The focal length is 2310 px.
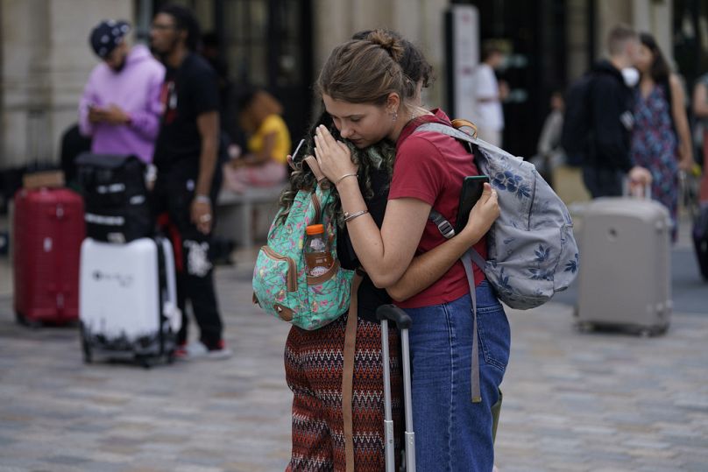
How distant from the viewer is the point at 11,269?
67.6 ft

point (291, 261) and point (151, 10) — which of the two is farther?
point (151, 10)

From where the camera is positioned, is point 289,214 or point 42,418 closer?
point 289,214

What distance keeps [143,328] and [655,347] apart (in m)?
3.31

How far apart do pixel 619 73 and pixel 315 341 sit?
1015cm

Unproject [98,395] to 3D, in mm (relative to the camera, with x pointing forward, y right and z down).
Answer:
(11901, -1317, 822)

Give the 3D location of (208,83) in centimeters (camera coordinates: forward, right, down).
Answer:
(1304, -82, -86)

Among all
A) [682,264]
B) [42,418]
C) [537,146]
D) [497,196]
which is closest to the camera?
[497,196]

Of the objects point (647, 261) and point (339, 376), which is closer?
point (339, 376)

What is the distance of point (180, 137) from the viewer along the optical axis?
1318cm

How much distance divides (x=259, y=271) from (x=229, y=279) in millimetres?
13478

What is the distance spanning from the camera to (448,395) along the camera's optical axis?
5.92 m

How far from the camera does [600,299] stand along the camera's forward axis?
48.5ft

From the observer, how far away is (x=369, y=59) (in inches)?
228

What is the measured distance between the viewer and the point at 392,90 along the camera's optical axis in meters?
5.84

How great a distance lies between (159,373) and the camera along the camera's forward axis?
12880 millimetres

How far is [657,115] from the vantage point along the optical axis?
1785 centimetres

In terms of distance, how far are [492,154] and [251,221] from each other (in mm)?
17489

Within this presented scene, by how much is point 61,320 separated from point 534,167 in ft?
32.6

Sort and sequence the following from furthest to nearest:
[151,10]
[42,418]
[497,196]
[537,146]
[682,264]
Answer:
[537,146]
[151,10]
[682,264]
[42,418]
[497,196]

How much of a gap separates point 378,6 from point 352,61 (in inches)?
932

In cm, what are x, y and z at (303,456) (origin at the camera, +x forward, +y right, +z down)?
(632, -14, 60)

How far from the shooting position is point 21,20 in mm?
23531
